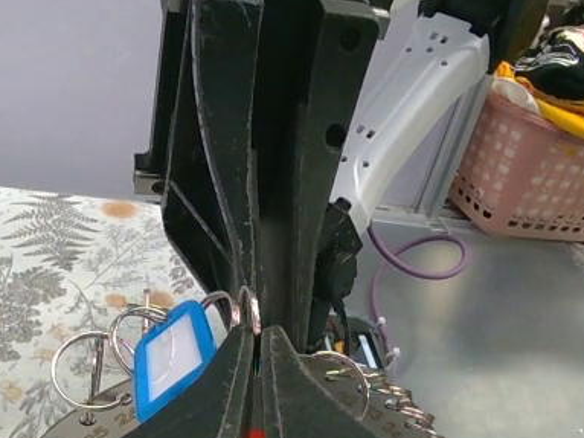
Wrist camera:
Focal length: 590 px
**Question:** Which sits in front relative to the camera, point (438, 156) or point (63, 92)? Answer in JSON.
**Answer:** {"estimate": "point (63, 92)"}

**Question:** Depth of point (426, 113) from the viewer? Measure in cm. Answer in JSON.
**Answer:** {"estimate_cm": 49.8}

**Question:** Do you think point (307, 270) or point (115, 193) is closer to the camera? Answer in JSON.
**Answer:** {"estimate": "point (307, 270)"}

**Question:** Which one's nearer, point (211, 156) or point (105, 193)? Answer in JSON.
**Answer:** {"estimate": "point (211, 156)"}

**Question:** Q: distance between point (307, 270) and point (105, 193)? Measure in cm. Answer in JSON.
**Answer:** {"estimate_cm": 63.2}

